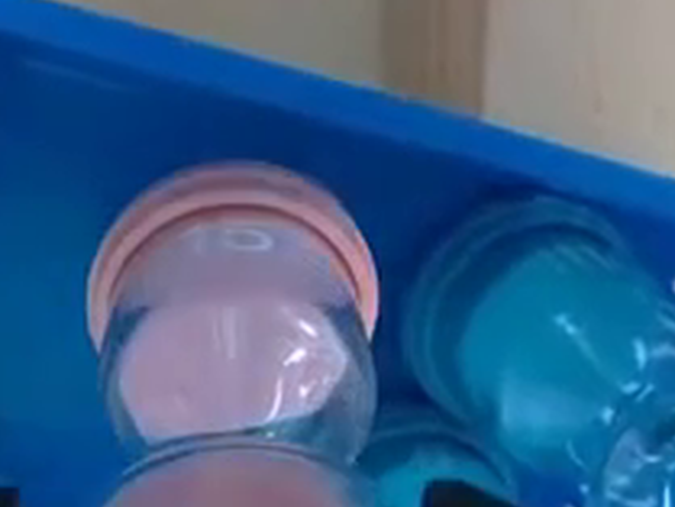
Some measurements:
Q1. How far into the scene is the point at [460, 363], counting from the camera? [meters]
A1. About 0.179 meters.

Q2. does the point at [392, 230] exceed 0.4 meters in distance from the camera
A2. No.

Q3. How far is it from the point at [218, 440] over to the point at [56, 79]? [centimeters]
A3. That's roughly 9.3 centimeters.

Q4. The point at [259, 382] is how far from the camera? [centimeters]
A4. It's 11.8 centimeters away.

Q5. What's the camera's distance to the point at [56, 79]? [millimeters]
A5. Maybe 179 millimeters.

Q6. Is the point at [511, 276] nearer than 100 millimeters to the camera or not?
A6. No.

